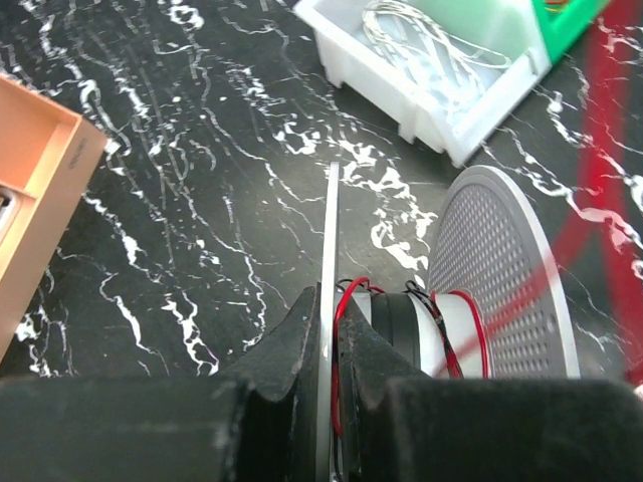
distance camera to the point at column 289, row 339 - 4 inches
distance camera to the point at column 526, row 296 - 5 inches
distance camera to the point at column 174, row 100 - 17 inches
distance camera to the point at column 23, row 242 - 15 inches
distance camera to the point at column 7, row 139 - 16 inches
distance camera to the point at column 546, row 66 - 14 inches
